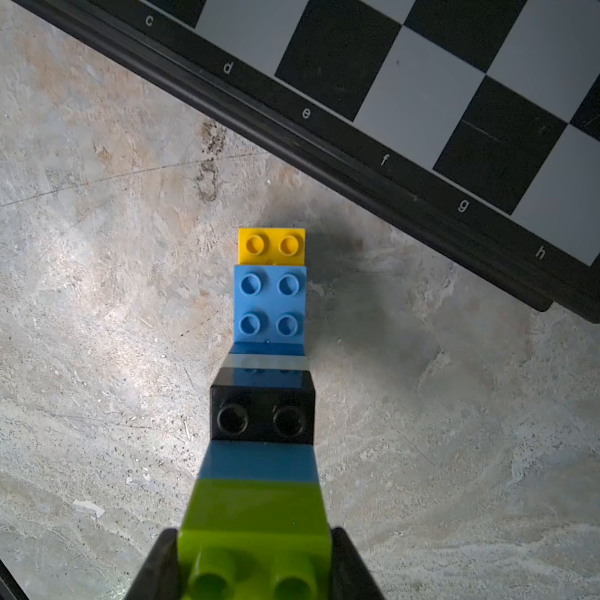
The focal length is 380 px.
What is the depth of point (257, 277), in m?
0.152
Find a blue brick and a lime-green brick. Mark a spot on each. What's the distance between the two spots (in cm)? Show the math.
Blue brick: pixel (268, 288), depth ≈ 15.3 cm
Lime-green brick: pixel (254, 538), depth ≈ 7.9 cm
Offset across the image ≈ 5.7 cm
Depth offset = 15.3 - 7.9 = 7.4 cm
Total distance = √(offset across the image² + depth offset²) = √(5.7² + 7.4²) = 9.3 cm
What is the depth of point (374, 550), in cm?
25.2
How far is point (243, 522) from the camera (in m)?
0.082
